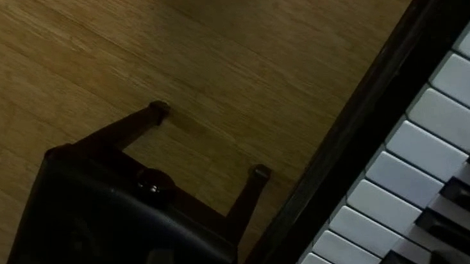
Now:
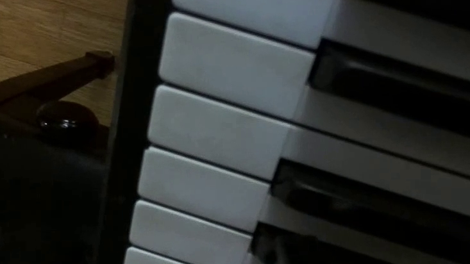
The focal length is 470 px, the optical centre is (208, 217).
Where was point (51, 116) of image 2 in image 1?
[145, 181]
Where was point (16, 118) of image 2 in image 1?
[117, 174]
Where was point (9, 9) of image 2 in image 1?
[90, 50]
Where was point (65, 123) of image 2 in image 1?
[154, 188]
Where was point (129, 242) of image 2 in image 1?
out of view
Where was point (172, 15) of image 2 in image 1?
[308, 252]
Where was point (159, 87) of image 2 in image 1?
out of view
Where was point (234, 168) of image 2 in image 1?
out of view
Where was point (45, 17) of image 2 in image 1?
[120, 64]
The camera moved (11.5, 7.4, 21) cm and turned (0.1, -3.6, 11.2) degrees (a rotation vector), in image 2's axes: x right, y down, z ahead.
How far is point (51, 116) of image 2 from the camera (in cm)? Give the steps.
Same point in image 1: (145, 181)
Lens distortion: small
With the camera's turn undone = (145, 181) rotated by (-0.1, 3.6, -11.2) degrees = (169, 192)
Disparity in x = 169 - 51 = 118 px
Pixels from centre = 169 - 208 = -39 px
Depth = (focal length * move right - pixels from centre * move ahead) / disparity = (470 * 11.5 - (-39) * 21) / 118 = (5405 - (-819)) / 118 = 6224 / 118 = 52.7 cm
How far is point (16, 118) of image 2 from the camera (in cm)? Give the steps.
Same point in image 1: (117, 174)
Lens distortion: small
With the camera's turn undone = (117, 174) rotated by (-0.1, 3.6, -11.2) degrees = (141, 191)
Disparity in x = 141 - 16 = 125 px
Pixels from centre = 141 - 208 = -67 px
Depth = (focal length * move right - pixels from centre * move ahead) / disparity = (470 * 11.5 - (-67) * 21) / 125 = (5405 - (-1407)) / 125 = 6812 / 125 = 54.5 cm
